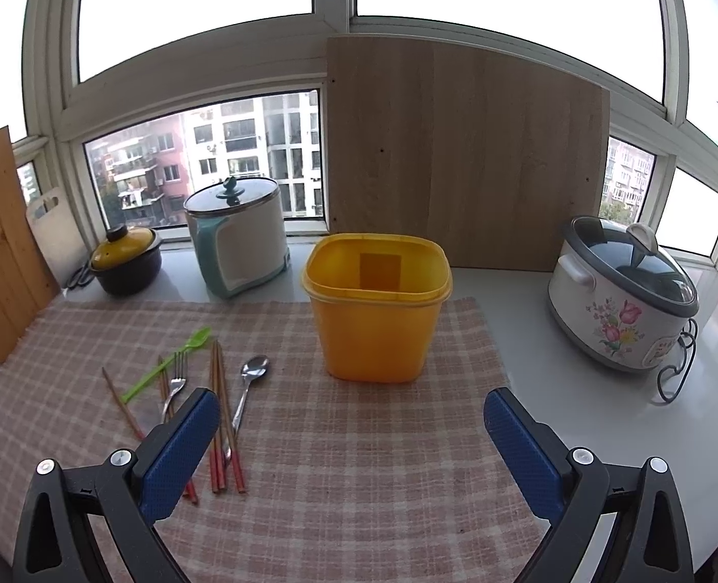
Question: 40 centimetres — is pixel (279, 262) closer than that to the camera?
A. No B. Yes
Answer: A.

Question: Is the distance from the camera to pixel (228, 411) greater than the distance to pixel (136, 116)?
A. No B. Yes
Answer: A.

Question: Need depth of pixel (192, 501) from the camera.
A. 43.3 centimetres B. 12.1 centimetres C. 22.9 centimetres
Answer: C.

Question: I'd like to know which is nearer the camera: pixel (236, 156) or pixel (238, 529).
A. pixel (238, 529) B. pixel (236, 156)
Answer: A.

Question: depth of pixel (277, 47)
A. 40.7 centimetres B. 77.5 centimetres
Answer: A.

